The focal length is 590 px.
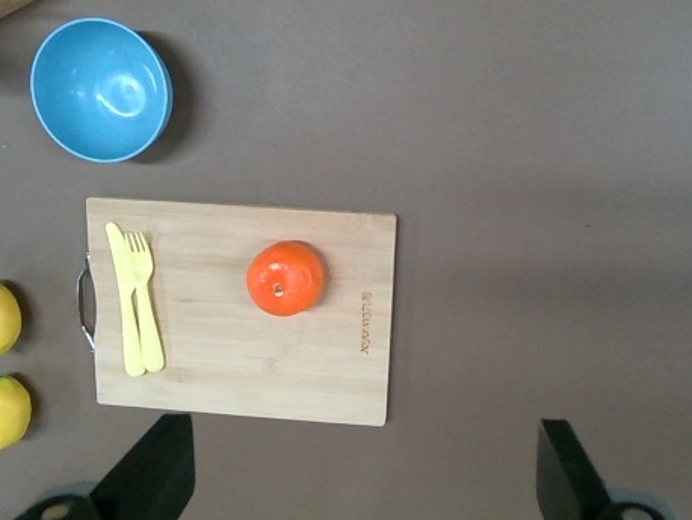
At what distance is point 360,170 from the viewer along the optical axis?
0.61 metres

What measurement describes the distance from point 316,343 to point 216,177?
0.681 ft

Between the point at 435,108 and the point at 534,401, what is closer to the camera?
the point at 435,108

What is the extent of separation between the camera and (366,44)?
0.58 meters

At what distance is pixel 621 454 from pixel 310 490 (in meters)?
0.36

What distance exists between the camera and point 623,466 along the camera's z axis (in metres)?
0.65

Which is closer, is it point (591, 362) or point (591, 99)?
point (591, 99)

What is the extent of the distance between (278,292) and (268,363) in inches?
4.70

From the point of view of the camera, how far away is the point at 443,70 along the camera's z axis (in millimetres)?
575

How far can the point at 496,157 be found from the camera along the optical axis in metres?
0.59

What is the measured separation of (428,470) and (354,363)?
15.8 cm

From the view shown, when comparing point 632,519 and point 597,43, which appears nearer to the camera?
point 632,519

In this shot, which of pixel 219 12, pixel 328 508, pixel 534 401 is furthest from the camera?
pixel 328 508

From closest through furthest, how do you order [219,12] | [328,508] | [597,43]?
[597,43] < [219,12] < [328,508]

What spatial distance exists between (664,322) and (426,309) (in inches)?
10.13

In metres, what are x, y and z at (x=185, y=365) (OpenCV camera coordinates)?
(-0.177, 0.116, 0.676)

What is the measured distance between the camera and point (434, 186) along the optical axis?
60.4 centimetres

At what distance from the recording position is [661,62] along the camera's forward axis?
545mm

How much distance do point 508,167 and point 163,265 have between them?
38.0 cm

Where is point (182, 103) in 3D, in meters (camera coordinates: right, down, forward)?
(-0.169, -0.163, 0.619)

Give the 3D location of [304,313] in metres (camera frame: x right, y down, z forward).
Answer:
(-0.043, 0.057, 0.643)

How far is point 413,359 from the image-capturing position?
65.0 cm

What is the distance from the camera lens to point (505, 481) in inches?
26.39
